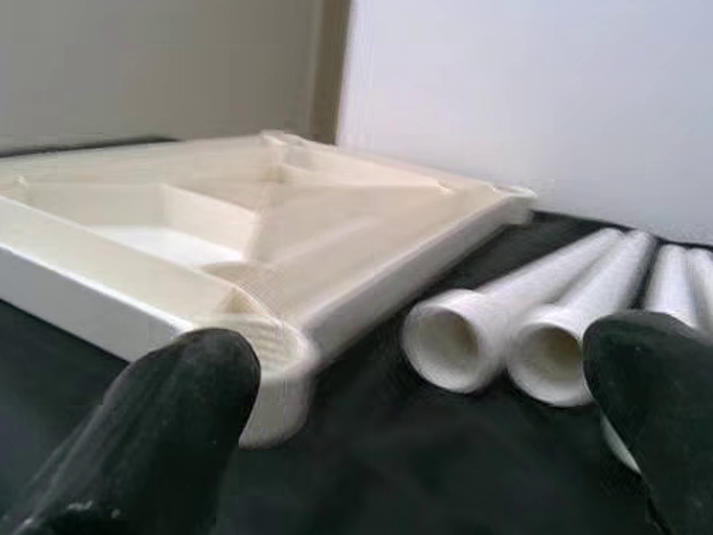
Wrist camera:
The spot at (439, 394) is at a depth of 284mm.
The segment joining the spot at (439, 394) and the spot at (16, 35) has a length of 859mm.
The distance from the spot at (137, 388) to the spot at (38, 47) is 950mm.
